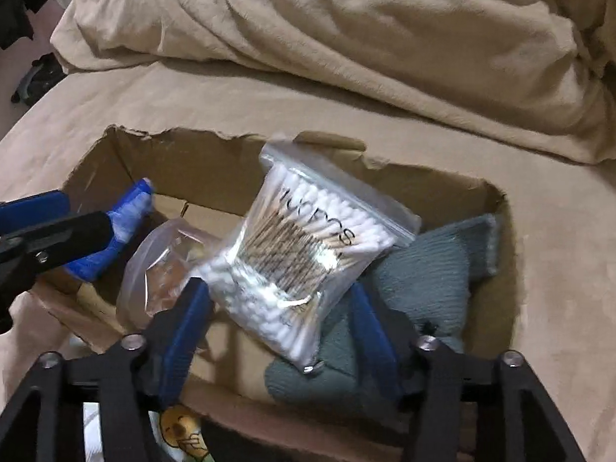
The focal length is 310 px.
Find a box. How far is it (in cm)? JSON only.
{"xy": [205, 178], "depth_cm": 19.3}
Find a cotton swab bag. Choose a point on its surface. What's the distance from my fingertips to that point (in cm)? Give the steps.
Where the fingertips would meet: at (282, 286), depth ≈ 12.9 cm
Cotton swab bag: at (315, 225), depth ≈ 13.6 cm
Forward = object depth - fingertip depth = 13.6 - 12.9 = 0.7 cm
Right of the fingertips ≈ 1.5 cm
Down from the fingertips ≈ -2.6 cm
Straight-line distance = √(forward² + right² + down²) = √(0.7² + 1.5² + (-2.6)²) = 3.1 cm
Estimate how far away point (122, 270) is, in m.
0.19
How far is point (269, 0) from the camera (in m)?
0.26
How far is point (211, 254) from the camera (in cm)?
14.4
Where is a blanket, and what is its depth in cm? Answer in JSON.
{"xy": [498, 8], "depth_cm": 15.5}
